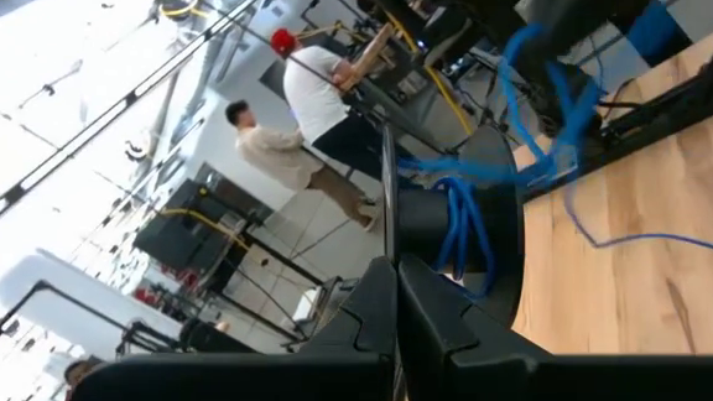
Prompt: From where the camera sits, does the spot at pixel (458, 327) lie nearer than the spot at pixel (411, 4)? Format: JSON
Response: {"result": true}

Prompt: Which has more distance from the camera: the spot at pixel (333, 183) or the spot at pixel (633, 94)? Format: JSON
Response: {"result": "spot at pixel (333, 183)"}

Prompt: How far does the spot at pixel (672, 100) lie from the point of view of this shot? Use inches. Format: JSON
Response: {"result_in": 21.6}

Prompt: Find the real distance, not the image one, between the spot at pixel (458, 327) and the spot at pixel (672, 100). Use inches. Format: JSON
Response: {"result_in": 26.2}

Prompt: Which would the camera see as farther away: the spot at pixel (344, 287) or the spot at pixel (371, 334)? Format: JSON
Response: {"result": "spot at pixel (344, 287)"}

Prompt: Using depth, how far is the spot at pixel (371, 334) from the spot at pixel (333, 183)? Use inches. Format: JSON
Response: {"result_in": 129.1}

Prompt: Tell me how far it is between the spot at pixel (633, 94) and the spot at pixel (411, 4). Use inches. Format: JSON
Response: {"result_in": 22.4}

